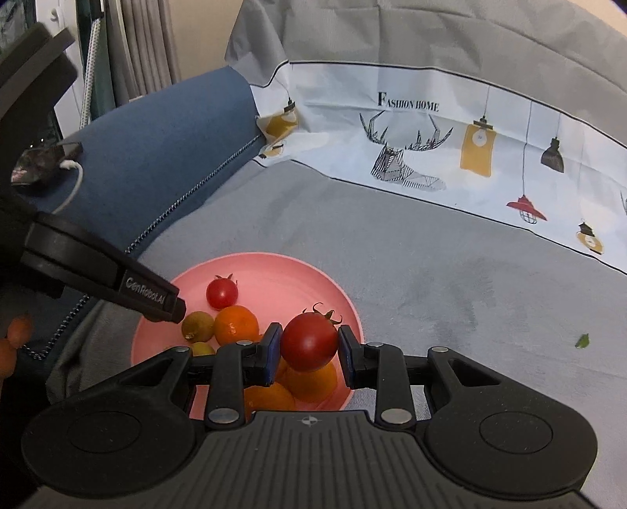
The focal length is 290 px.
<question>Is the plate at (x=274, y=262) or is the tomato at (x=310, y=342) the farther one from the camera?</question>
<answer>The plate.</answer>
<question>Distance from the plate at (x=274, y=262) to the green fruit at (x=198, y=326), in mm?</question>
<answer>The distance is about 100 millimetres.</answer>
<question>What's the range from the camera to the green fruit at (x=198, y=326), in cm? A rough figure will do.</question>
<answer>Depth: 24 centimetres.</answer>
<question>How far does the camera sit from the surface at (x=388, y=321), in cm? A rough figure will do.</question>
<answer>The surface at (x=388, y=321) sits about 27 centimetres away.</answer>
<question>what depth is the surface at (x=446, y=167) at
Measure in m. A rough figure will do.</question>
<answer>About 0.46 metres.</answer>
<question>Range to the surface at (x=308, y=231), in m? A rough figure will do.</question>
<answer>Around 0.36 metres.</answer>
